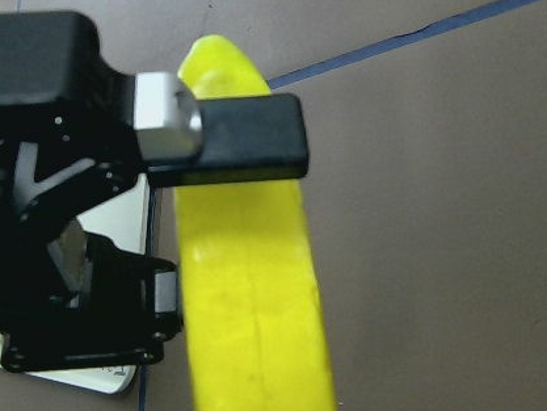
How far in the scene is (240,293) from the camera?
6.33 inches

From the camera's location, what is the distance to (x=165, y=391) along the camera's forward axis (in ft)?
1.870

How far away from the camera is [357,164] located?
46.6 centimetres

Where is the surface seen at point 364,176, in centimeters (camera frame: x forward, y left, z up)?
(46.0, -6.7, 2.2)

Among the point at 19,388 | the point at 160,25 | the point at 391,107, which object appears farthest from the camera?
the point at 19,388

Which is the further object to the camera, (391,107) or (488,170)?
(391,107)

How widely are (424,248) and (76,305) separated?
0.268 metres

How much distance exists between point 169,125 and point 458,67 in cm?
32.6

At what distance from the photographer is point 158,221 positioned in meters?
0.619

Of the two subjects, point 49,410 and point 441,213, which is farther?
point 49,410

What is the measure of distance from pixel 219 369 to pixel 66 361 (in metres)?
0.107

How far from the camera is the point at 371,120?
46.2 cm

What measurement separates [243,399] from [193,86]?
0.320 ft

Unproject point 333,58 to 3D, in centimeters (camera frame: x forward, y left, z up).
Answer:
(49.7, -4.9, 12.0)

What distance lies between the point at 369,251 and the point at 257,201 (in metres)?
0.288

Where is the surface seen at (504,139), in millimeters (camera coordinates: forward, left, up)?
(394, -144, 41)

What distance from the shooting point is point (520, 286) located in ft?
1.231

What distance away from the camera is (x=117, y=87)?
0.145m

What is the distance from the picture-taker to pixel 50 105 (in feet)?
0.425

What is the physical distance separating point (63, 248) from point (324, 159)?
321mm

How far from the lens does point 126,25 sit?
723 mm

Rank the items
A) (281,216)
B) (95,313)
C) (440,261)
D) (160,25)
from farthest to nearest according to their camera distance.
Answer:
(160,25)
(440,261)
(95,313)
(281,216)
